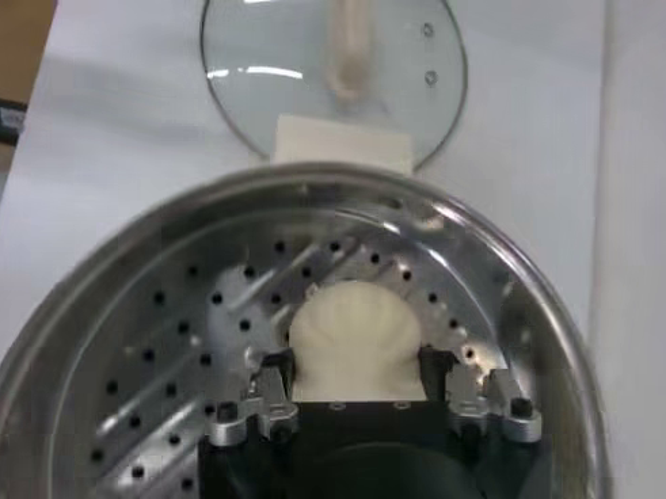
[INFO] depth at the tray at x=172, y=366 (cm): 25.9
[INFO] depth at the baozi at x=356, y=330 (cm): 22.8
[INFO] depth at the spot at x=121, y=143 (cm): 42.4
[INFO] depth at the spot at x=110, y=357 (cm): 25.1
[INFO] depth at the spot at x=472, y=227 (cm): 23.9
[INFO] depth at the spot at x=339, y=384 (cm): 21.8
